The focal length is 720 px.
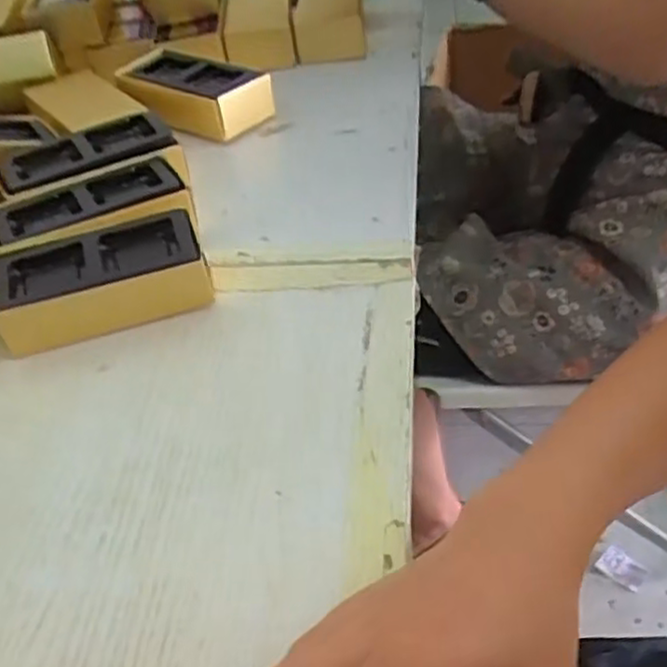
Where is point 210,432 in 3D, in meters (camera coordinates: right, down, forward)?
(-0.060, 0.050, 0.347)

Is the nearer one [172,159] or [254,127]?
[172,159]

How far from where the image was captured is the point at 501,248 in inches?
30.24

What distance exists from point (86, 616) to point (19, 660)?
0.095ft

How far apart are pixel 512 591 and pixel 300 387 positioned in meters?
0.174

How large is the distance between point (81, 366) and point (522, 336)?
0.473 m

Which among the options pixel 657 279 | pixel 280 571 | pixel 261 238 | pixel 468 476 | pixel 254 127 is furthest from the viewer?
pixel 468 476

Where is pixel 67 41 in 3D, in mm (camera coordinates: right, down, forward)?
(-217, -228, 650)

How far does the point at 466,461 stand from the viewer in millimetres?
1110

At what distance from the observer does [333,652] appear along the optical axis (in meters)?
0.194

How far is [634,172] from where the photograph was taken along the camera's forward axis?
2.377 feet

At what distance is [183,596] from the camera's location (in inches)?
10.78

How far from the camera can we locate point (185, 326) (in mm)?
410

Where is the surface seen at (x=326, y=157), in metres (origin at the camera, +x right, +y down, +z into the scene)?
(-0.005, -0.115, 0.537)

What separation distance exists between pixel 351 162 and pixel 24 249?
0.223m

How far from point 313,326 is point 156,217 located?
0.362 feet

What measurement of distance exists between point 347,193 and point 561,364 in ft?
1.144

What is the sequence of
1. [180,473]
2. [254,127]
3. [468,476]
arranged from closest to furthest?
1. [180,473]
2. [254,127]
3. [468,476]

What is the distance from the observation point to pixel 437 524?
39.29 inches

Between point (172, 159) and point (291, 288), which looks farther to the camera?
point (172, 159)

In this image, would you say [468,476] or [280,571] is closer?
[280,571]

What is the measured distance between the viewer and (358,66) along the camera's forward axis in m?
0.645

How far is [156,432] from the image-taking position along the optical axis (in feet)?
1.143
